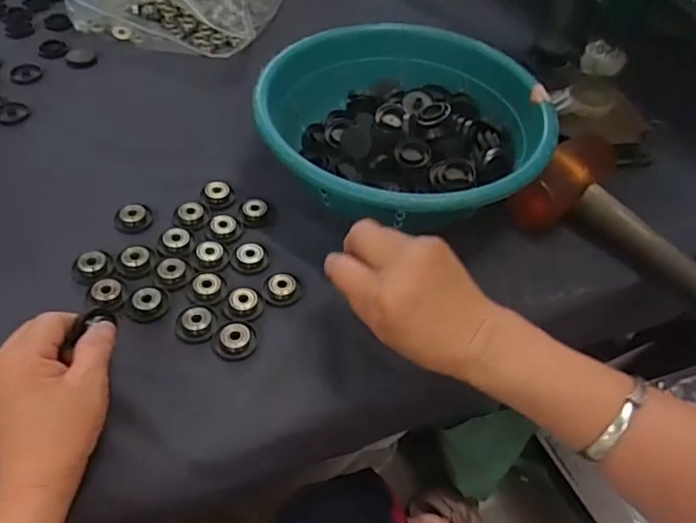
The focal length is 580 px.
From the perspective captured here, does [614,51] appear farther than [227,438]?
Yes

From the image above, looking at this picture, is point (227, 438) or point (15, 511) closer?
point (15, 511)

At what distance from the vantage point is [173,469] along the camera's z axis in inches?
15.26

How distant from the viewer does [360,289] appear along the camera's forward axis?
1.174 ft

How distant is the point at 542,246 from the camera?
1.687ft

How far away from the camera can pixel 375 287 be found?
352 mm

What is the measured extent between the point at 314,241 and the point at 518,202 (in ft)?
0.629

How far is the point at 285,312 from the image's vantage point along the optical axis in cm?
46.3

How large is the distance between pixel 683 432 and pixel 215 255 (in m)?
0.358

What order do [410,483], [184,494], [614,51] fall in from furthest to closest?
[410,483]
[614,51]
[184,494]

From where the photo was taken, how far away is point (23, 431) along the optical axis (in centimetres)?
32.6

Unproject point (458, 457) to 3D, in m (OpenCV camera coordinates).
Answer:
(0.148, 0.262, 0.775)

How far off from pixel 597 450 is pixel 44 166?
56.8cm

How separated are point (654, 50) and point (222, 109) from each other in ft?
1.812

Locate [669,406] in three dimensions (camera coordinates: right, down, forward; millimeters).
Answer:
(185, 83, 333)

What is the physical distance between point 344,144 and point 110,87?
316mm

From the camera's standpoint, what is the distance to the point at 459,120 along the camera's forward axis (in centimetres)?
57.7

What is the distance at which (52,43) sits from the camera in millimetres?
705

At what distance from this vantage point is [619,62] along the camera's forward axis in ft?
1.884

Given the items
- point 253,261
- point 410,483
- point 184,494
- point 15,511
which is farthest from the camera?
point 410,483

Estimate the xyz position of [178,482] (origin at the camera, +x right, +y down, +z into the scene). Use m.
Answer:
(-0.114, 0.148, 0.388)

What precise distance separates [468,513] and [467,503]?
1.2 cm

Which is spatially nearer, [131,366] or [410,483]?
[131,366]
